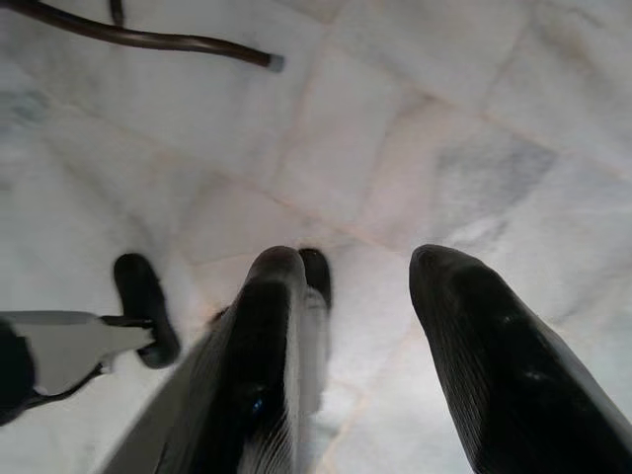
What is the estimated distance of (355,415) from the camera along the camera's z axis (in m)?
0.652

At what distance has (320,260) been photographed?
0.646 meters

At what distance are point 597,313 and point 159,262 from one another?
72.0 centimetres

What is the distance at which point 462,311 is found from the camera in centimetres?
6.9

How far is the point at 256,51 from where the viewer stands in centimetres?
60.9

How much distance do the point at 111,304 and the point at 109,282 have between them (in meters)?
0.038

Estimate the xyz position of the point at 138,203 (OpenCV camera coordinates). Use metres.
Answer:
(-0.302, -0.051, 0.681)

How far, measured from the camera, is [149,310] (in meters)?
0.655

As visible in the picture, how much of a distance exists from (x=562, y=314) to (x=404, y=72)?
463 mm

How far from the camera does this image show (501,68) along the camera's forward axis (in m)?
0.629

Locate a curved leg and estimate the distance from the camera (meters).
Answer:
(149, 40), 0.548 meters

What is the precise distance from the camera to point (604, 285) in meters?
0.623

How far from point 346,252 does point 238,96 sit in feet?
1.035

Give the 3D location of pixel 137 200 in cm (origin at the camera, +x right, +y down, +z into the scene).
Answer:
(-30.4, -5.7, 68.2)

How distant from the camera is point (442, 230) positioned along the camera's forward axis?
0.639m
